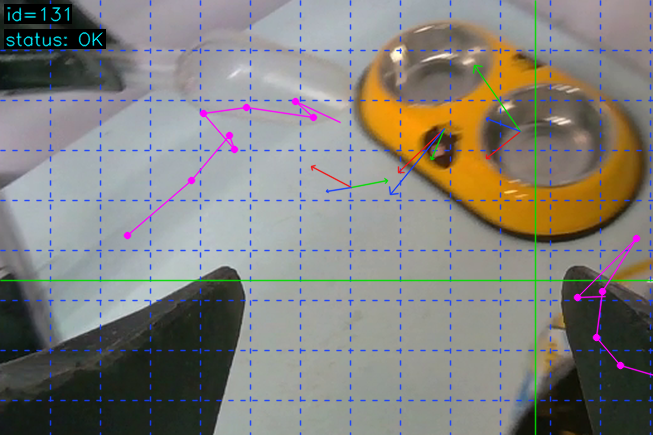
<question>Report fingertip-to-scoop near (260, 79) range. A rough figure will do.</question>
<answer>I estimate 265 mm.</answer>
